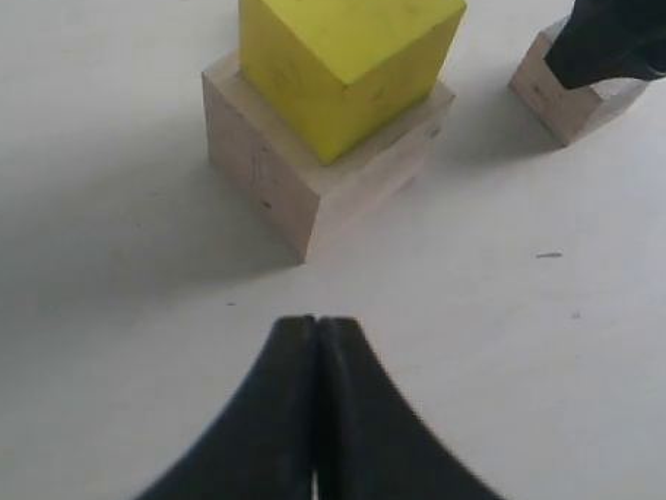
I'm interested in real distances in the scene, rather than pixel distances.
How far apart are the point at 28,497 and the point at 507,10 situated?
0.36 metres

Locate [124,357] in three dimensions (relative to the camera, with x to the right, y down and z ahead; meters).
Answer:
(-0.094, 0.048, 0.331)

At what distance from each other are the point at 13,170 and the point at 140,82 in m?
0.08

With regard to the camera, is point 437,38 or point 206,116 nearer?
point 437,38

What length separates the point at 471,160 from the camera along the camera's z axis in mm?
390

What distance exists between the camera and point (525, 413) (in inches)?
13.54

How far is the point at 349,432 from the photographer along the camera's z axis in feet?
0.28

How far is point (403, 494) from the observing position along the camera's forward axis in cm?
7.2

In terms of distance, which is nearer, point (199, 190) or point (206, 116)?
point (206, 116)

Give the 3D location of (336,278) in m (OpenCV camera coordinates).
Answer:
(0.002, 0.014, 0.356)

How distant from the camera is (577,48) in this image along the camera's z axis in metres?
0.33

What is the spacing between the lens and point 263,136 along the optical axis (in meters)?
0.29

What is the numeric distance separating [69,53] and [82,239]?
0.11 meters

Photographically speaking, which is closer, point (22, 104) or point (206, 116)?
point (206, 116)

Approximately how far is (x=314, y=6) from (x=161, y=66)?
0.563 feet

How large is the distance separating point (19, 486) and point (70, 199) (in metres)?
0.13

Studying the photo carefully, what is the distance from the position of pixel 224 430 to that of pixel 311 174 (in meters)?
0.21

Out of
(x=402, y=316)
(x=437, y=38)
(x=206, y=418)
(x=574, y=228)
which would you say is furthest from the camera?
(x=574, y=228)

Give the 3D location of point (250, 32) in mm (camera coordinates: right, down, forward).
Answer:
(-31, -82, 266)

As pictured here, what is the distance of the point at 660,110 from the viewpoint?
0.42 metres

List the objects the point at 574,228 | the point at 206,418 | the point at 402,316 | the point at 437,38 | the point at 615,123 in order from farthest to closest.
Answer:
the point at 615,123 > the point at 574,228 > the point at 402,316 > the point at 206,418 > the point at 437,38

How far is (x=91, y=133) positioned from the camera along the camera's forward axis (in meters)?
0.37

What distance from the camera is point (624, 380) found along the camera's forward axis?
355 millimetres
